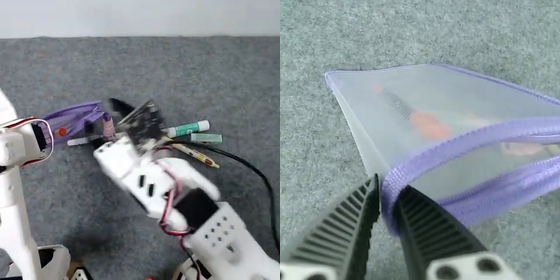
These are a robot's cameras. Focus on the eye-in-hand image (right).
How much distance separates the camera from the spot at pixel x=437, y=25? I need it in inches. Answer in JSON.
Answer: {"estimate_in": 12.5}
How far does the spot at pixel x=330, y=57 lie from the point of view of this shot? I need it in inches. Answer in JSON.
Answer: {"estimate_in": 11.3}
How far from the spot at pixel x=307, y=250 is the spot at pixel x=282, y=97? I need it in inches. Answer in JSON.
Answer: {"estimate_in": 9.3}
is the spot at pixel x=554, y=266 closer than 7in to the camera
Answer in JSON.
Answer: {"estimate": false}
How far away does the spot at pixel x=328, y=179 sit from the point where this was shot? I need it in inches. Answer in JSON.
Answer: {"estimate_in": 10.8}
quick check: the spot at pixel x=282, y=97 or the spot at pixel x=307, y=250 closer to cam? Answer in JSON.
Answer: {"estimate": "spot at pixel x=307, y=250"}
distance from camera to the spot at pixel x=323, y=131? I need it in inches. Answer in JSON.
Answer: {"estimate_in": 11.0}
